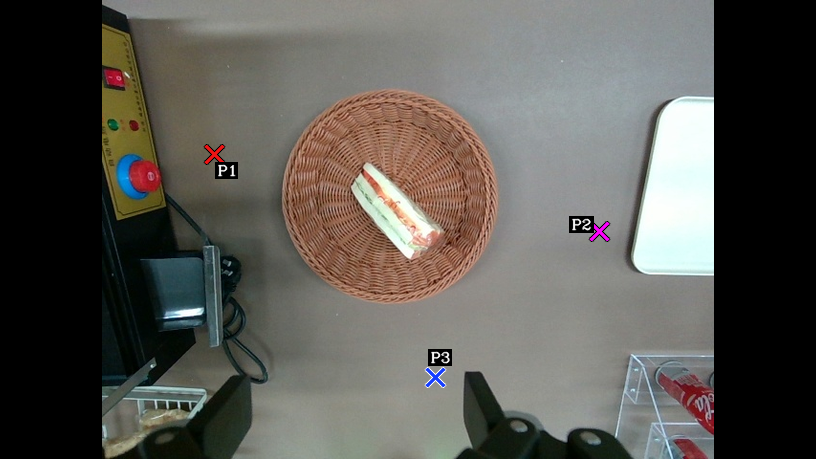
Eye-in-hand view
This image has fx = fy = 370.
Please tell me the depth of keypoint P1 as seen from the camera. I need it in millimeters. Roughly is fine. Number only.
543
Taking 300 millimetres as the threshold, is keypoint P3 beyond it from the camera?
Yes
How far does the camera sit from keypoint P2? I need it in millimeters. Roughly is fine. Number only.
575
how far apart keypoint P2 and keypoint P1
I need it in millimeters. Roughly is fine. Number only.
595
